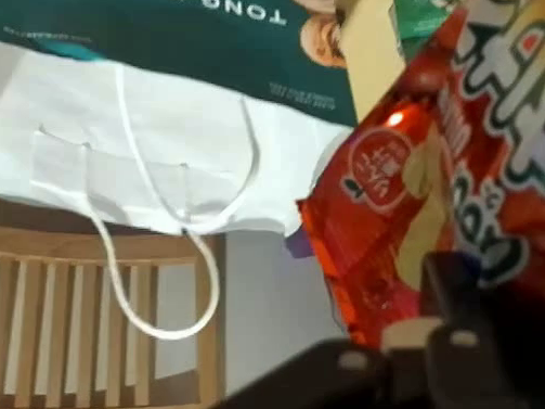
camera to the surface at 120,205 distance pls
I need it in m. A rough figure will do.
0.51
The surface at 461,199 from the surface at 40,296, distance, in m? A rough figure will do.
1.34
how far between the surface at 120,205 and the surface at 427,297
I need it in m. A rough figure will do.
0.38
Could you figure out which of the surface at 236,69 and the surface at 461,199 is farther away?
surface at 236,69
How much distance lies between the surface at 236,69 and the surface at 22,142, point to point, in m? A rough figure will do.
0.15
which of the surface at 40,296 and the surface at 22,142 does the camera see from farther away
surface at 40,296
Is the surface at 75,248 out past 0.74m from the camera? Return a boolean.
True
